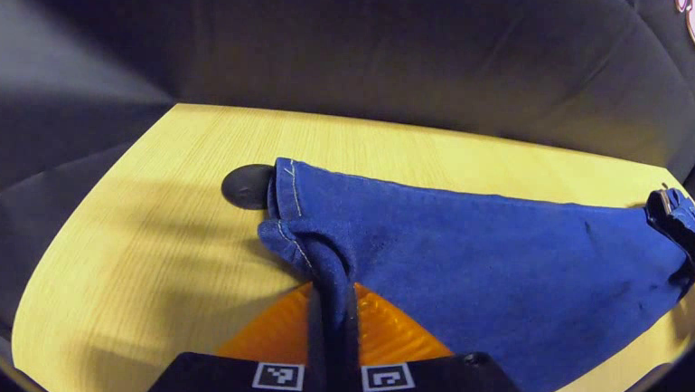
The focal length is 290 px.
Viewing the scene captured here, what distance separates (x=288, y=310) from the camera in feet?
0.39

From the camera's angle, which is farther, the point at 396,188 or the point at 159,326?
the point at 396,188

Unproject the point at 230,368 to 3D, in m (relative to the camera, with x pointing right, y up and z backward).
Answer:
(-0.033, -0.061, -0.068)

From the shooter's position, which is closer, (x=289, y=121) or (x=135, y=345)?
(x=135, y=345)

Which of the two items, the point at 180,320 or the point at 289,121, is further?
the point at 289,121

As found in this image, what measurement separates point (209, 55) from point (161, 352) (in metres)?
0.29

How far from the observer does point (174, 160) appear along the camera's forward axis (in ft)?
0.80

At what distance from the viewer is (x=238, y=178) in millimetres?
236

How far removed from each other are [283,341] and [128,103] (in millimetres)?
355

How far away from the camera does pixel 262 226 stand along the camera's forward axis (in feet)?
0.58

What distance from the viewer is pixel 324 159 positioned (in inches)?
11.03

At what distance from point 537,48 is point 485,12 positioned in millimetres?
78

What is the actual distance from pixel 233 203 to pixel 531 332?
24.7 centimetres

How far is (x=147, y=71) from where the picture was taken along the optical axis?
0.780 feet

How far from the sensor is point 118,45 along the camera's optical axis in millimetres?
191

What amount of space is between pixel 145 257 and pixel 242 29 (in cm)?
22.9

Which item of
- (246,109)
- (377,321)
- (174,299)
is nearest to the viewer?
(377,321)

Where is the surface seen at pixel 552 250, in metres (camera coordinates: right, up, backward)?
(0.183, -0.062, -0.209)

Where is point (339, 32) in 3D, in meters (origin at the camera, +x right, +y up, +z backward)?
(-0.006, 0.160, -0.213)

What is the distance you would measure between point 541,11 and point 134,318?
0.42 meters

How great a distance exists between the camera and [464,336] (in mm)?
147

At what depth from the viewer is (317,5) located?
18.7 cm

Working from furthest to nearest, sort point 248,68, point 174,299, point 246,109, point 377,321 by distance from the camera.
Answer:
point 246,109, point 248,68, point 174,299, point 377,321
